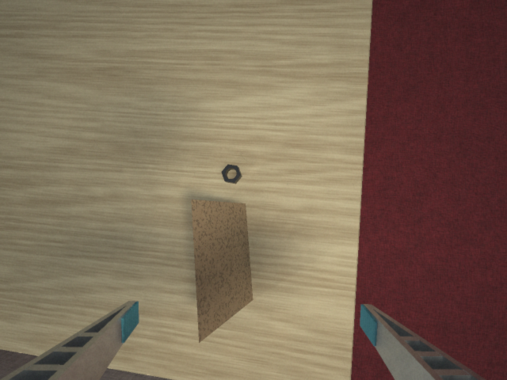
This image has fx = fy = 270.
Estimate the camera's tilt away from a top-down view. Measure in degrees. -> 9
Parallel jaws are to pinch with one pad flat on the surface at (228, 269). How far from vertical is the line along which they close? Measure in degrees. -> 75
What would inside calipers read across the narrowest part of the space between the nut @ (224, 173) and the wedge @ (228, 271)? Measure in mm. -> 31
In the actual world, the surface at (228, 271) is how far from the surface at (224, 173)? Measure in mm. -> 141
